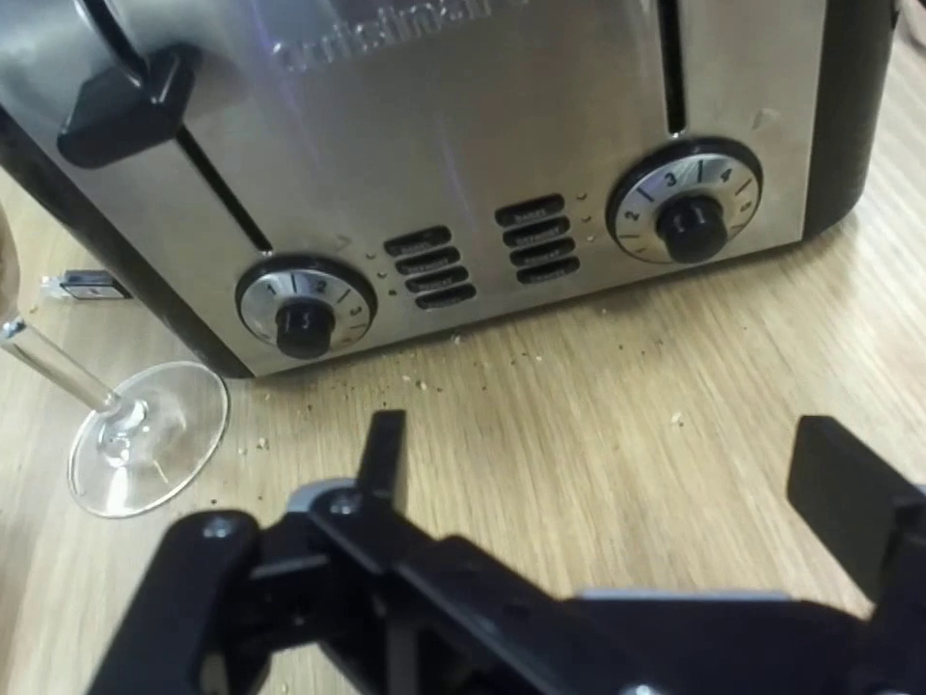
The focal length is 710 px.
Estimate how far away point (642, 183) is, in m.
0.221
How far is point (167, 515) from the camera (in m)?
0.286
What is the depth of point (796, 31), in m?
0.187
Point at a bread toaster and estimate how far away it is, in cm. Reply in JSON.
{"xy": [453, 146], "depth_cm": 20.4}
